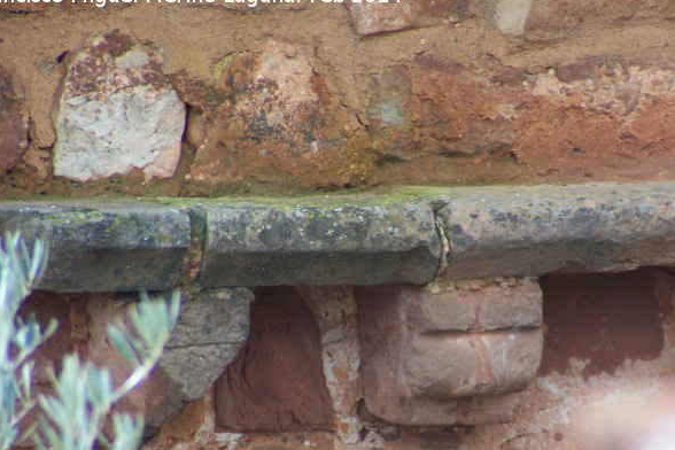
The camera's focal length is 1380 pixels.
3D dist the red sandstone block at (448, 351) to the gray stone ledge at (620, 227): 0.29 m
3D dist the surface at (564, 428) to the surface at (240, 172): 0.65 m
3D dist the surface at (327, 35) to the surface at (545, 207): 0.41 m
